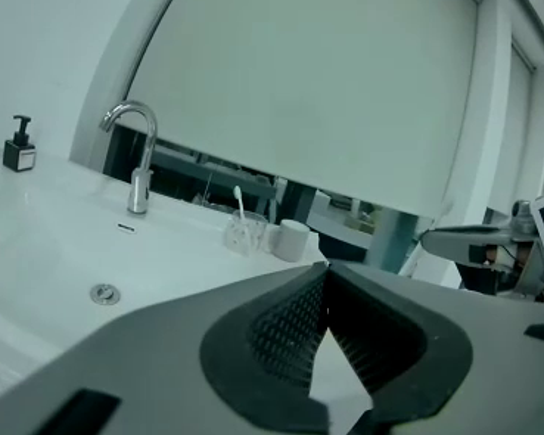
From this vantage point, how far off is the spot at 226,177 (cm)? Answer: 136.0 centimeters
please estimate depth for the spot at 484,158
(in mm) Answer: 819 millimeters
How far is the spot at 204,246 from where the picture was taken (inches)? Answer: 22.1 inches
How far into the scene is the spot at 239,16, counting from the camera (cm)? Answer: 62.4 centimeters
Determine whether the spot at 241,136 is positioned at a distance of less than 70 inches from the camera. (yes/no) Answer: Yes
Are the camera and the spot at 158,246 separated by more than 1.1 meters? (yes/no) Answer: No
